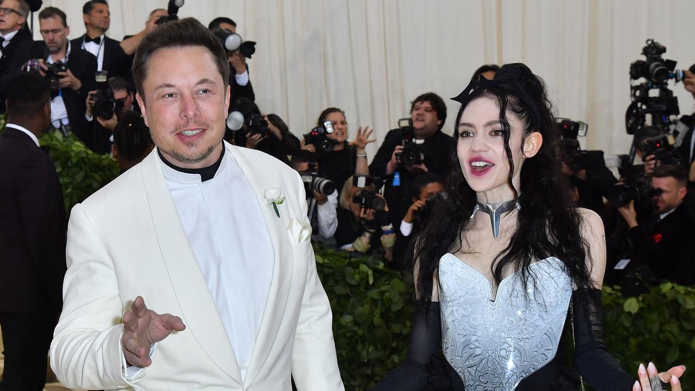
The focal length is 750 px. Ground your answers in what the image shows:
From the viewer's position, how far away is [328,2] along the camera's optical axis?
8.94m

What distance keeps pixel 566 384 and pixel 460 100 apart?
3.12 ft

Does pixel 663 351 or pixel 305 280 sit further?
pixel 663 351

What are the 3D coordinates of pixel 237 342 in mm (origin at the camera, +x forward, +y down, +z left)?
(1991, 392, 295)

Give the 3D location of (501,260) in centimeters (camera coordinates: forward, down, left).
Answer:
(233, 20, -48)

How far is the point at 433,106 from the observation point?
575 centimetres

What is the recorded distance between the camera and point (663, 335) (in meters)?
3.67

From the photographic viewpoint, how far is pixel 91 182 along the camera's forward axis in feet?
17.6

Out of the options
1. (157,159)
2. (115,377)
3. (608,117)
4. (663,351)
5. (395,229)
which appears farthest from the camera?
(608,117)

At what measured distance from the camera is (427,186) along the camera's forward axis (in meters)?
4.93

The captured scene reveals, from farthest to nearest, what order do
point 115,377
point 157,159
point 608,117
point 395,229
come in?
1. point 608,117
2. point 395,229
3. point 157,159
4. point 115,377

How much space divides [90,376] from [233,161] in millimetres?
765

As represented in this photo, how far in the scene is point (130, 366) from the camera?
171cm

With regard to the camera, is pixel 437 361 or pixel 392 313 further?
pixel 392 313

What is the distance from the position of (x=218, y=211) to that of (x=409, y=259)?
2.72 feet

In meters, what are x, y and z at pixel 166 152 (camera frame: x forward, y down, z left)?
(2.08, -0.12, 0.50)

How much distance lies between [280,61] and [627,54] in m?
4.04

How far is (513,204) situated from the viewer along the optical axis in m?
2.42

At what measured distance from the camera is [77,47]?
6.59 metres

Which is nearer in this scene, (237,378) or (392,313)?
(237,378)

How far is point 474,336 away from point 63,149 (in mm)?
3973

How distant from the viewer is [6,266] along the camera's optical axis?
388 cm

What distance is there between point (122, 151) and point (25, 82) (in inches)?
25.5
